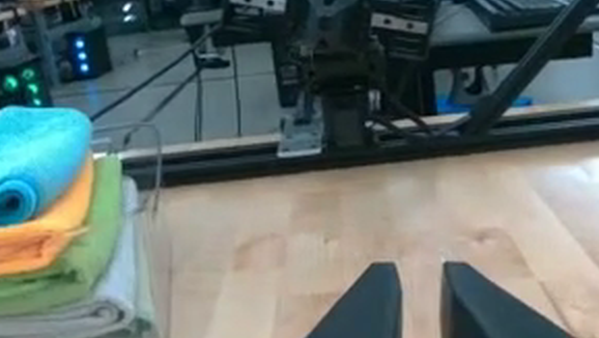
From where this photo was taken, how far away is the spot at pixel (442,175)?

67.7 cm

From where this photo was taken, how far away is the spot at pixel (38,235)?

39.0 cm

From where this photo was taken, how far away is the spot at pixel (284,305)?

48.2 cm

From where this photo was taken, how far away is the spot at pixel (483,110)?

74.9 cm

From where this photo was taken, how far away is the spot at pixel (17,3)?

430.9 cm

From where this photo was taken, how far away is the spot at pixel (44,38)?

436.0 cm

